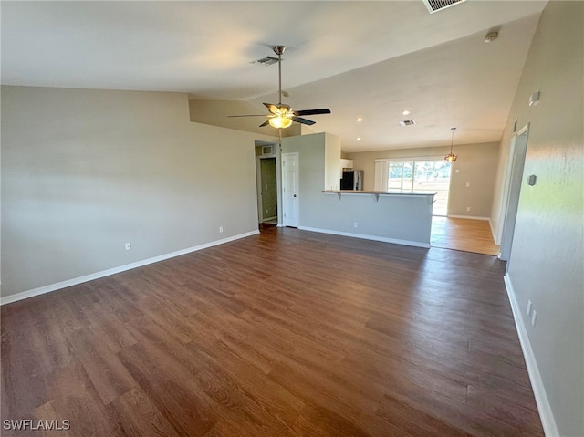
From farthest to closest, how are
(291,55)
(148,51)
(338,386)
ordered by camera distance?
(291,55)
(148,51)
(338,386)

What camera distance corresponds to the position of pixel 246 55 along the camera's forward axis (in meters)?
2.92

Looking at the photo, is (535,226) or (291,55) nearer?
(535,226)

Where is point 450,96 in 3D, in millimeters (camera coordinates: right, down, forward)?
(3042, -2350, 4594)

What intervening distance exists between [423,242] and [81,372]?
17.7 feet

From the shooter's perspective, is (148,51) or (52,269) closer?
(148,51)

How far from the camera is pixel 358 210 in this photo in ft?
18.8

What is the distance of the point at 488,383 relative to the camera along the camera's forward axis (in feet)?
5.65

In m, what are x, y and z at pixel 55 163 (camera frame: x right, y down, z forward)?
(-3.22, -0.75, 3.25)

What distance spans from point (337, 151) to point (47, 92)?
5562mm

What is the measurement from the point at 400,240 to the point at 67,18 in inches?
222

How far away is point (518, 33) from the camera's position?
9.45 ft

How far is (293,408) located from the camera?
1.59 m

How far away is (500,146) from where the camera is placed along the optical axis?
6.71 meters

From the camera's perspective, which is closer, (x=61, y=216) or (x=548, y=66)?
(x=548, y=66)

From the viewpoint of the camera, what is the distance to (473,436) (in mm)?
1376

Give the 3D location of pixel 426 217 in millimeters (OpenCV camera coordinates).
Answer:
(2719, -18, 4828)

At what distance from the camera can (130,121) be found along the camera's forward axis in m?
3.86

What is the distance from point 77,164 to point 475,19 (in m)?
5.30

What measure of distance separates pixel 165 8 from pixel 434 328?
369 centimetres

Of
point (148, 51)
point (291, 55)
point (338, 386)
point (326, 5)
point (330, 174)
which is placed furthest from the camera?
point (330, 174)

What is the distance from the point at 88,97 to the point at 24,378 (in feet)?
11.4

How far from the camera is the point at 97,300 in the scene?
306 cm
